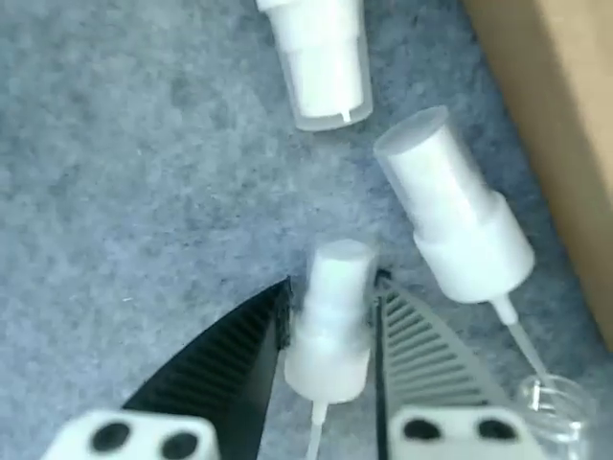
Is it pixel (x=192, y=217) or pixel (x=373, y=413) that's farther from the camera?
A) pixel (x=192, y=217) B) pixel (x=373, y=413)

B

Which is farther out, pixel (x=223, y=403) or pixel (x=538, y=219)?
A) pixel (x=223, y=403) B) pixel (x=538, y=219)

B

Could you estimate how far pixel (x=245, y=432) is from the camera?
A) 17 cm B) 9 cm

B

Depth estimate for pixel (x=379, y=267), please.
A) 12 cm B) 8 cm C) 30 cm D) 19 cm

A

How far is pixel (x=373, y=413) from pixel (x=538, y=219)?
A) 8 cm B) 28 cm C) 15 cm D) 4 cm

A

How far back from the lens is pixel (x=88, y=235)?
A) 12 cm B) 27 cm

A

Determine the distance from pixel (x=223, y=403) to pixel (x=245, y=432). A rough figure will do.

1 cm

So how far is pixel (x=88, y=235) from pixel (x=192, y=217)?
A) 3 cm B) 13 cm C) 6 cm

A

